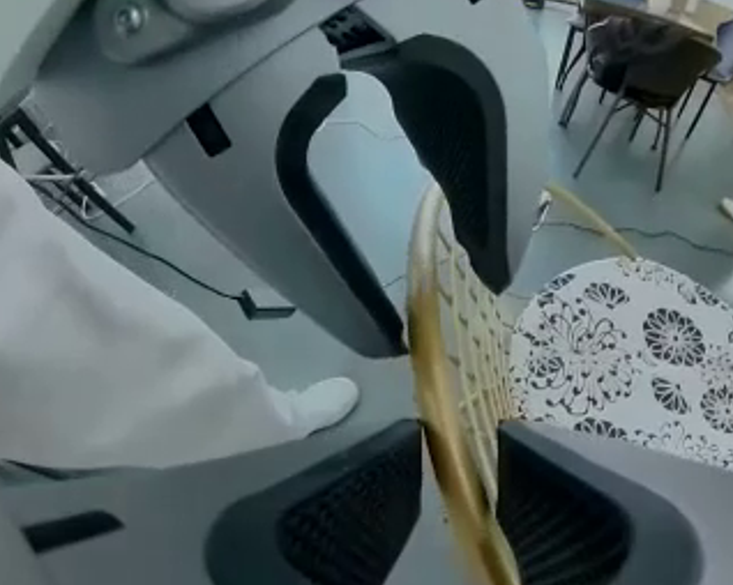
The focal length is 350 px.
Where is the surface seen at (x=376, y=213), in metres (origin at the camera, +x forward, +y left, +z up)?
(1.326, -0.034, 0.305)

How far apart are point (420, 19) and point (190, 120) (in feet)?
0.240

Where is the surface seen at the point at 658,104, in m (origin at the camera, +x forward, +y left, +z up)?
(0.899, -1.084, 0.717)

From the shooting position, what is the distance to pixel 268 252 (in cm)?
11.1

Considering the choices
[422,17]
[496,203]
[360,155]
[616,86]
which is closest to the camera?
[422,17]

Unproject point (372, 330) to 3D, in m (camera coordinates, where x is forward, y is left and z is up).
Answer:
(0.131, -0.002, -0.014)

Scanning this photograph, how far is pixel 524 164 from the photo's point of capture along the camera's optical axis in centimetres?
11.0

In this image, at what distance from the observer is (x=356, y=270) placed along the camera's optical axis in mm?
122

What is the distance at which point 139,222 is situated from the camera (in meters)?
1.468

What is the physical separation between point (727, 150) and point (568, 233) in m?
1.590

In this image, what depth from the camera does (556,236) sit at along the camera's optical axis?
3.714ft

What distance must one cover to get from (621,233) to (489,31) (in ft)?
4.514

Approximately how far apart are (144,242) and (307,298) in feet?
5.190

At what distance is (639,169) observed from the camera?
49.82 inches

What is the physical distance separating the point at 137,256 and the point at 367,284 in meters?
1.565

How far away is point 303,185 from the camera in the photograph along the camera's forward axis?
10.9cm

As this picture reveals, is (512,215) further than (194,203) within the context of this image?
Yes

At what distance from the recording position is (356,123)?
5.491 ft

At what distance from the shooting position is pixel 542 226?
1.161 metres

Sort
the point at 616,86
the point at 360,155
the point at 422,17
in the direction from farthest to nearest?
the point at 360,155, the point at 616,86, the point at 422,17

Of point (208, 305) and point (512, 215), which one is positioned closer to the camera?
point (512, 215)

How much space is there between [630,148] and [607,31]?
779mm

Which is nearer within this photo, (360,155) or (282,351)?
(282,351)
